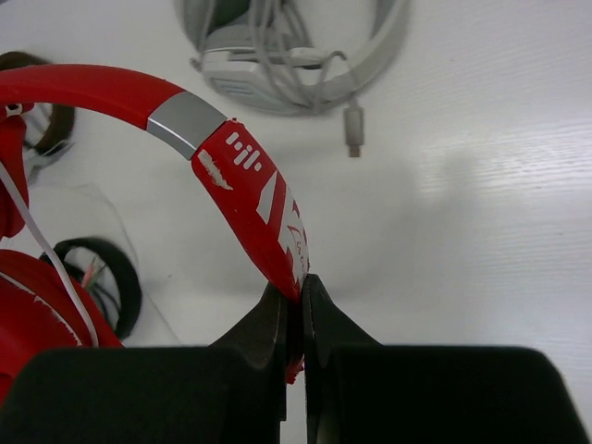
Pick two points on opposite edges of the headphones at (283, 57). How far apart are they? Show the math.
Actual size ≈ 16.9 cm
Endpoints: (201, 57), (392, 57)
Size in pixels = 392 - 201 = 191 px
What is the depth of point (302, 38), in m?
0.366
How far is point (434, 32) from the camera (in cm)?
32.5
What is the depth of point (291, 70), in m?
0.293
